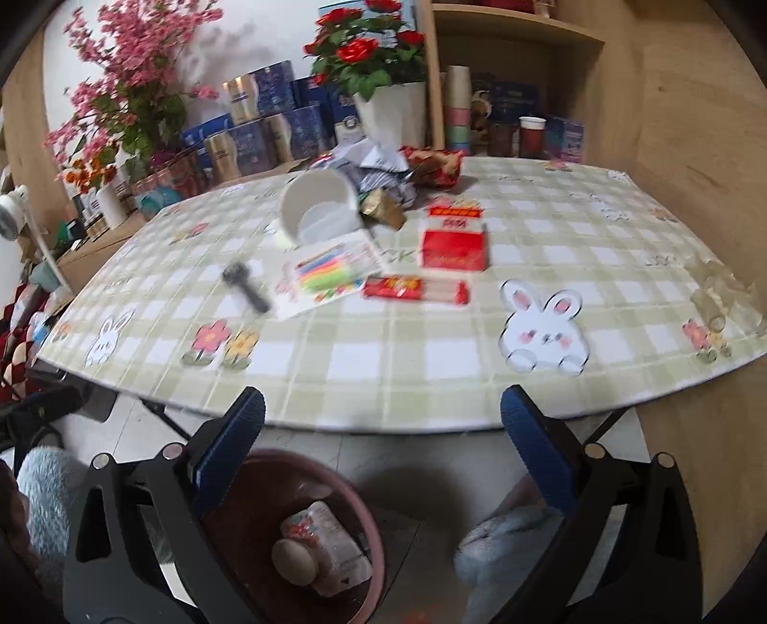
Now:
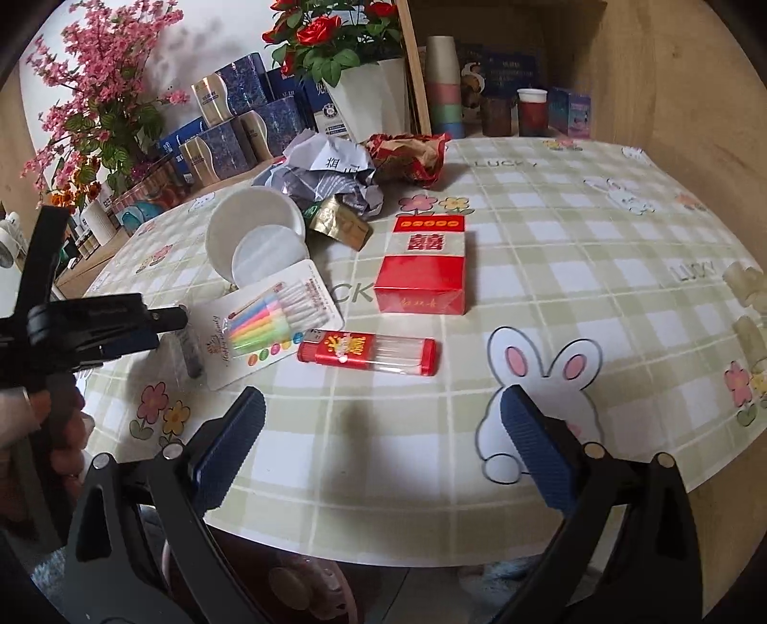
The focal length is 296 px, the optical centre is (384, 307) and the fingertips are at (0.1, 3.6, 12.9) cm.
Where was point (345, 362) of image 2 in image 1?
[400, 296]
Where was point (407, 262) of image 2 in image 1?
[442, 235]
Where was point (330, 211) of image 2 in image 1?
[376, 198]
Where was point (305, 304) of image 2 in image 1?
[363, 259]
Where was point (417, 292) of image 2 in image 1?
[452, 253]
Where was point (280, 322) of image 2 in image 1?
[345, 269]
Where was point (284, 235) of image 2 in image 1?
[343, 210]
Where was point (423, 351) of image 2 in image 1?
[459, 289]
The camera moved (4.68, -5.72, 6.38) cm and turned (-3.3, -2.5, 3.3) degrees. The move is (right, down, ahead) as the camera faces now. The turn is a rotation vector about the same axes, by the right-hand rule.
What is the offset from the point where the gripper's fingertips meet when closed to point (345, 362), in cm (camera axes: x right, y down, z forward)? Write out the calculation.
In image 1: (400, 296)
Lens distortion: small
Without the rotation = (400, 296) rotated by (3.3, 2.5, -3.3) degrees = (412, 278)
Parallax in y = 278 - 362 = -84 px
Pixels from centre = 278 - 307 = -29 px
Depth = (focal length × move down - pixels from centre × move ahead) / parallax = (296 × (-5.72) - (-29) × 6.38) / (-84) = (-1693.12 - (-185.02)) / (-84) = -1508.1 / (-84) = 18.0 cm
Right of the camera = (x - centre x) × depth / focal length = (345 - 384) × 18.0 / 296 = -2.4 cm
Down from the camera = (y - centre y) × depth / focal length = (362 - 307) × 18.0 / 296 = 3.3 cm
Offset = (right, down, depth) - fingertips = (-2.4, 3.3, 18.0) - (0.1, 3.6, 12.9) = (-2.5, -0.3, 5.1) cm
Is that point where the fingertips would close? no
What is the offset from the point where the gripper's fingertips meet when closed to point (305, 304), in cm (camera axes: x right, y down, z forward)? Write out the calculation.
In image 1: (363, 259)
Lens distortion: small
Without the rotation = (363, 259) rotated by (3.3, 2.5, -3.3) degrees = (373, 242)
Parallax in x = 373 - 305 = 68 px
Pixels from centre = 373 - 384 = -11 px
Depth = (focal length × move right - pixels from centre × move ahead) / parallax = (296 × 4.68 - (-11) × 6.38) / 68 = (1385.28 - (-70.18)) / 68 = 1455.46 / 68 = 21.4 cm
Right of the camera ≈ -5.9 cm
Down from the camera ≈ -0.2 cm
Offset = (right, down, depth) - fingertips = (-5.9, -0.2, 21.4) - (0.1, 3.6, 12.9) = (-6.0, -3.8, 8.5) cm
Is that point where the fingertips would close? no
